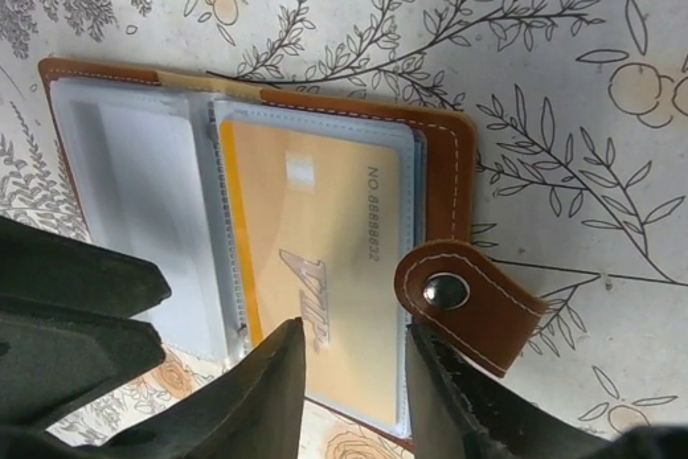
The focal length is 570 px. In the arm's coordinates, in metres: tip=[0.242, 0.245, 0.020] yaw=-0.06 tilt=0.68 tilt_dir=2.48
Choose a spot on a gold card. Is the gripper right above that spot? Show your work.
Gold card: pixel (319, 257)
Spot straight below the gripper: (367, 321)
Gap right in the picture ≈ -0.015 m
Gap up in the picture ≈ 0.016 m
Picture right, in the arm's axes = (cos(yaw), sin(yaw)) = (cos(-0.06), sin(-0.06)) = (0.998, -0.060)
Picture up, in the arm's axes = (-sin(yaw), cos(yaw)) = (0.060, 0.998)
Move = gap right × picture right + gap up × picture up = -0.015 × (0.998, -0.060) + 0.016 × (0.060, 0.998) = (-0.014, 0.017) m
Target = tip + move = (0.242, 0.245) + (-0.014, 0.017) = (0.228, 0.262) m
Distance to move = √((-0.014)² + 0.017²) = 0.022 m
Lined up (within 0.02 m)? 0.022 ≥ 0.02, so no
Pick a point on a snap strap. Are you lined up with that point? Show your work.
Snap strap: pixel (469, 307)
Spot straight below the gripper: (367, 321)
Gap right in the picture ≈ 0.027 m
Gap up in the picture ≈ 0.015 m
Picture right, in the arm's axes = (cos(yaw), sin(yaw)) = (cos(-0.06), sin(-0.06)) = (0.998, -0.060)
Picture up, in the arm's axes = (-sin(yaw), cos(yaw)) = (0.060, 0.998)
Move = gap right × picture right + gap up × picture up = 0.027 × (0.998, -0.060) + 0.015 × (0.060, 0.998) = (0.028, 0.013) m
Target = tip + move = (0.242, 0.245) + (0.028, 0.013) = (0.270, 0.258) m
Distance to move = √(0.028² + 0.013²) = 0.031 m
Lined up (within 0.02 m)? 0.031 ≥ 0.02, so no
